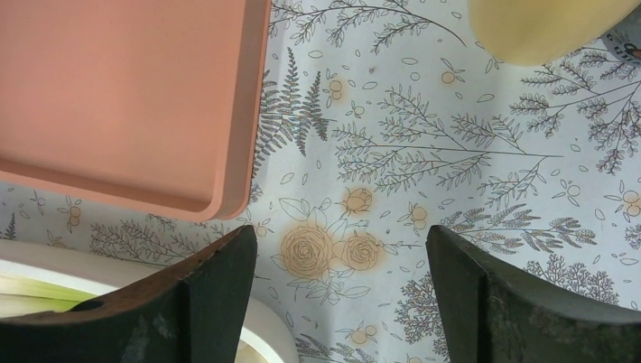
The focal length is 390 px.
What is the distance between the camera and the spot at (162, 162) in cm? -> It's roughly 29.5 centimetres from the lens.
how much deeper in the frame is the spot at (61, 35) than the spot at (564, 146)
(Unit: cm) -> 4.5 centimetres behind.
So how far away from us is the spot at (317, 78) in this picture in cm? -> Close to 28.3 centimetres.
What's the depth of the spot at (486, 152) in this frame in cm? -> I'd say 26.6 centimetres.
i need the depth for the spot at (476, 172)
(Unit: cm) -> Estimated at 26.8 centimetres.
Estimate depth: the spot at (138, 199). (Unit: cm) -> It's roughly 28.0 centimetres from the lens.
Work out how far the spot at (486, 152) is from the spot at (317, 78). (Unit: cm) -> roughly 13.0 centimetres
